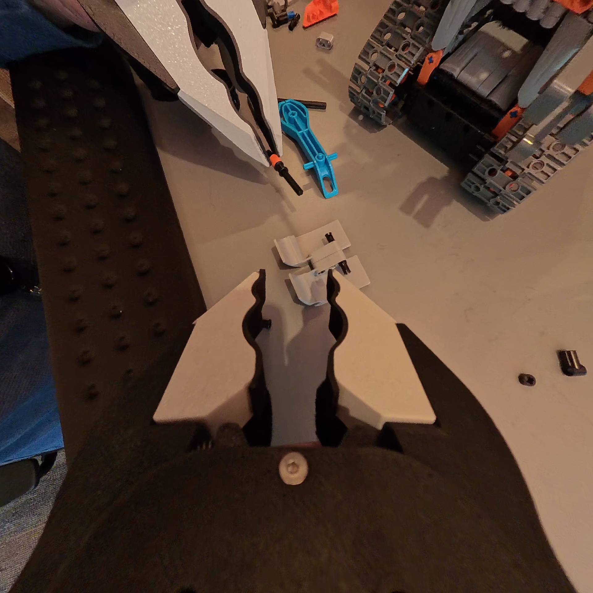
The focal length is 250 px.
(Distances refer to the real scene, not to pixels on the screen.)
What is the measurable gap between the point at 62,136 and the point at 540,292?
14.83 inches

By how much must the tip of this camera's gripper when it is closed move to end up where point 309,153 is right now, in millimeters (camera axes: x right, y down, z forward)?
(9, -95, 40)

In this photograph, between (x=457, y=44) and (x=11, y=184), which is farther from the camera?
(x=11, y=184)

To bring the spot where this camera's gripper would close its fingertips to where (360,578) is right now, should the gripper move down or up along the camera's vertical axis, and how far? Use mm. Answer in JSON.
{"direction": "down", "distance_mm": 57}

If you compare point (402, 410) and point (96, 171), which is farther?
point (96, 171)

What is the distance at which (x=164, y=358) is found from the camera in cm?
7.9

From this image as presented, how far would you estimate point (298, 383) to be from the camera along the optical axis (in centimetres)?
16.6

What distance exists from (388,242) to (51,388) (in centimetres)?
33.5

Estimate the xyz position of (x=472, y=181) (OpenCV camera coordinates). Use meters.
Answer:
(0.124, -0.081, 0.176)

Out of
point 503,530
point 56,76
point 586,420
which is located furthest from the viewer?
point 56,76

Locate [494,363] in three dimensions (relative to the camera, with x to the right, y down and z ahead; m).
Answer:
(0.131, 0.045, 0.165)

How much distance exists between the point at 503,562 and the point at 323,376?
12.9 cm

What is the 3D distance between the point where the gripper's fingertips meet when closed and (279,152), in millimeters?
94

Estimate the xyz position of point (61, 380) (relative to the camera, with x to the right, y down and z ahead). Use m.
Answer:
(-0.143, 0.051, 0.152)

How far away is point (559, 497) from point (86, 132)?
0.407 metres

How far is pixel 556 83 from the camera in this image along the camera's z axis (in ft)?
0.297

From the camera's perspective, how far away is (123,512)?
4.3cm

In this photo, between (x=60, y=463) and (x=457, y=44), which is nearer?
(x=457, y=44)

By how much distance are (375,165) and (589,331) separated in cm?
19.1

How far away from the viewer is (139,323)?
15.9 cm

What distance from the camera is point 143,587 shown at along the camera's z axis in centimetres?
3.6

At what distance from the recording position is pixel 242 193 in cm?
20.3

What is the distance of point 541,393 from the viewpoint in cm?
15.9

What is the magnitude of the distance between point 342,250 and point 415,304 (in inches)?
2.57

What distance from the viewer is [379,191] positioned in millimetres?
199

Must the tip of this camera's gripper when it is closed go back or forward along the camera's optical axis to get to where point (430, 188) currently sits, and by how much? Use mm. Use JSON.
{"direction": "forward", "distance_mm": 46}

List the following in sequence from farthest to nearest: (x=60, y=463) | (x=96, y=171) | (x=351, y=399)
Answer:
(x=60, y=463), (x=96, y=171), (x=351, y=399)
